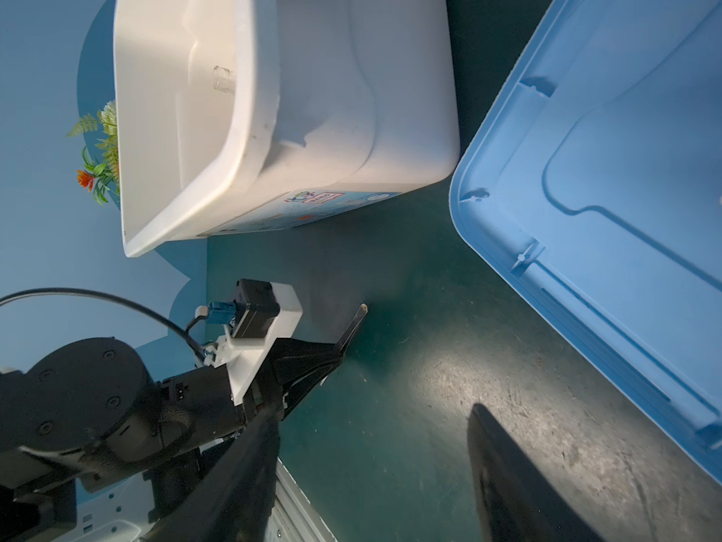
The depth at the tweezers near 353,326 is 31.8 centimetres.
For the bin near 329,118 versus the surface at 581,514, closer to the camera is the bin near 329,118.
The surface at 603,488 has a depth from the camera of 17.8 centimetres.
In this image, the depth of the surface at 549,348 is roughly 19.1 centimetres.
